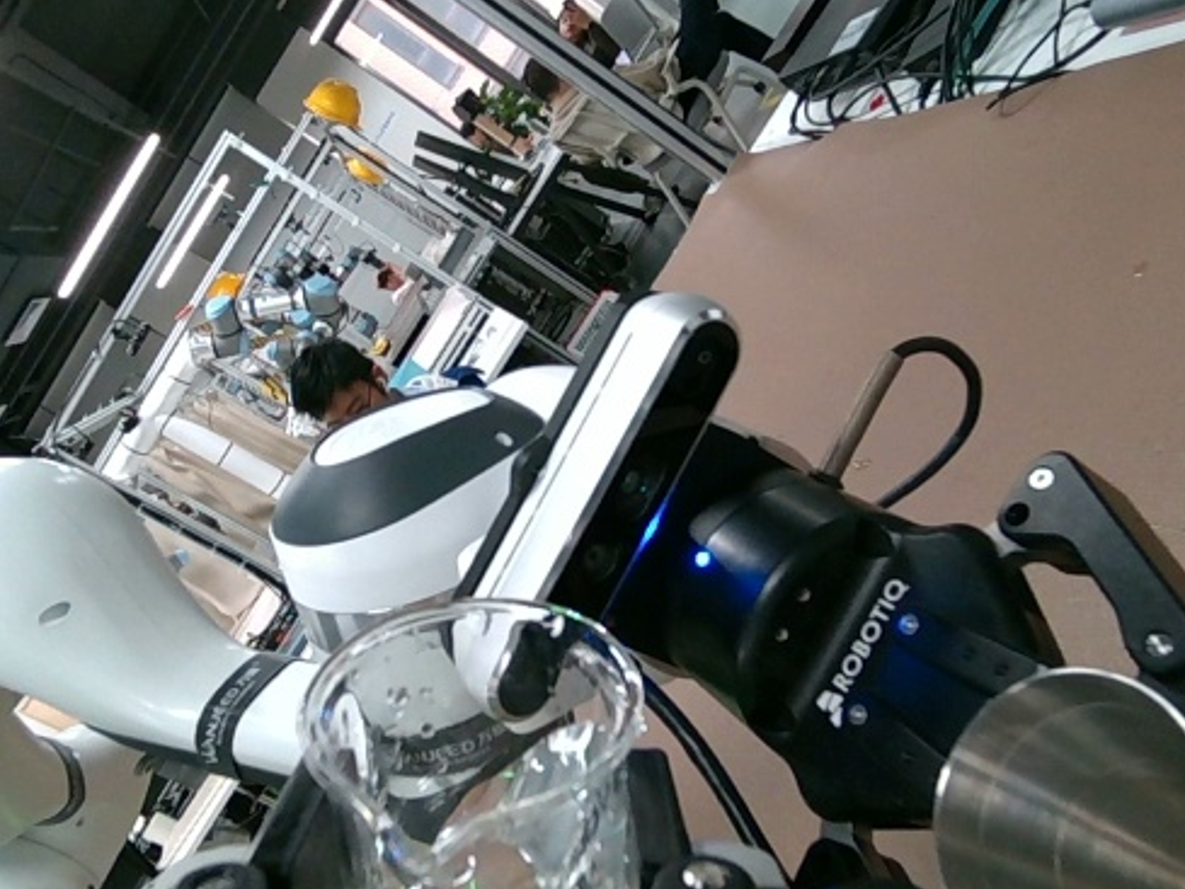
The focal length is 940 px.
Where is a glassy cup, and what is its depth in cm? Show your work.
Position in the image: (490, 846)
Endpoints: (345, 812), (628, 812)
Span in the image = 628 - 345 = 283 px
Real span ~ 4.2 cm
Depth = focal length * real span / span in the image = 940 * 4.2 / 283 = 14.0 cm
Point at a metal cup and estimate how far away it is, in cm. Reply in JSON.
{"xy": [1106, 856], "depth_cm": 14.1}
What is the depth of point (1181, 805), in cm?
13.5
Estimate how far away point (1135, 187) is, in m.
0.58
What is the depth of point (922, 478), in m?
0.36
